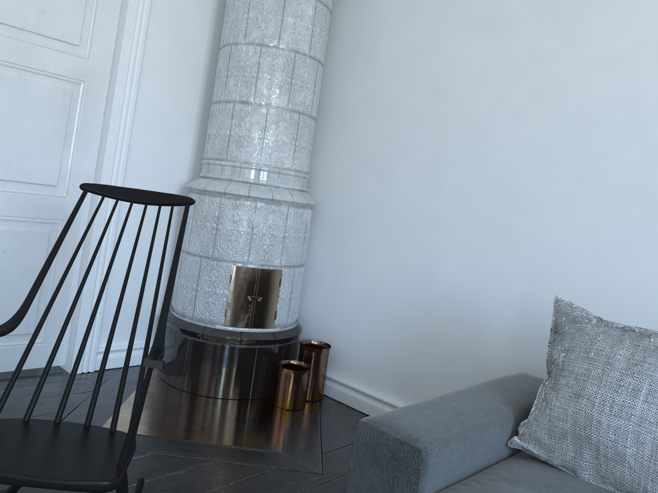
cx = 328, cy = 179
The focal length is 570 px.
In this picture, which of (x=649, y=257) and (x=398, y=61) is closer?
(x=649, y=257)

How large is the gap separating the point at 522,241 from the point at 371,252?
0.84m

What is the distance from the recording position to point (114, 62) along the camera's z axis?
2.98 metres

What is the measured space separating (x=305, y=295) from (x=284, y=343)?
1.26ft

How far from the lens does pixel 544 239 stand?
7.90 feet

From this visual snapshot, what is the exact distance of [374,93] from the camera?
315 centimetres

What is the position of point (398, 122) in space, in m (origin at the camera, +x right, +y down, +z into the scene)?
(0.37, -0.30, 3.01)

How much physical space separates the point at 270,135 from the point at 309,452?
1520 mm

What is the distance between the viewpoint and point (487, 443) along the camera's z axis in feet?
5.34

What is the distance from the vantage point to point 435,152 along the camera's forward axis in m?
2.83

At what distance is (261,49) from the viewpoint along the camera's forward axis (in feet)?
9.77

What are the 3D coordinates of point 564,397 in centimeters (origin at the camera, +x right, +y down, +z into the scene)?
(67, 62, 162)

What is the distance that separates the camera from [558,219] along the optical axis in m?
2.38

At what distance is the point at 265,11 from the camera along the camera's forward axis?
9.79 ft

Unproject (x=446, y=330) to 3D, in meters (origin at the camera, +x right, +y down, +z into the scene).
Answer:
(0.55, 0.71, 2.67)

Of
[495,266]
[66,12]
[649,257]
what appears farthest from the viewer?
[66,12]

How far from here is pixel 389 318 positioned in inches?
114

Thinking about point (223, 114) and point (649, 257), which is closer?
point (649, 257)

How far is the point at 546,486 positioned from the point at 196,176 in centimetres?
247

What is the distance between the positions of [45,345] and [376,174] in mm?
1904

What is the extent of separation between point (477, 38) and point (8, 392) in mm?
2371

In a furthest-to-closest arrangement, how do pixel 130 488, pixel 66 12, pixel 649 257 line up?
pixel 66 12 → pixel 649 257 → pixel 130 488
